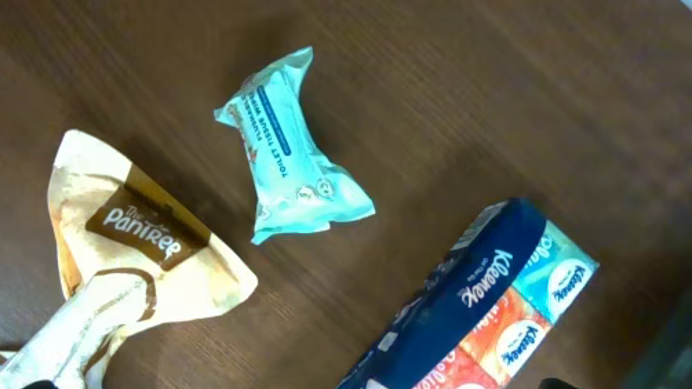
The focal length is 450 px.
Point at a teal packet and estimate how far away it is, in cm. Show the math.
Pixel: (309, 193)
Edge pixels: (254, 75), (316, 231)
Size in pixels = √((316 - 254)² + (231 - 75)²) = 168 px
True size ≈ 11.0 cm
Depth = focal length · true size / size in pixels = 450 · 11.0 / 168 = 29.5 cm
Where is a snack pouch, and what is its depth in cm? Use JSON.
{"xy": [153, 273], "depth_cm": 27.1}
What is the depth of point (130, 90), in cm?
32.1
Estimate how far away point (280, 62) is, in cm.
29.2
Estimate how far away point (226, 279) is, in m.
0.291
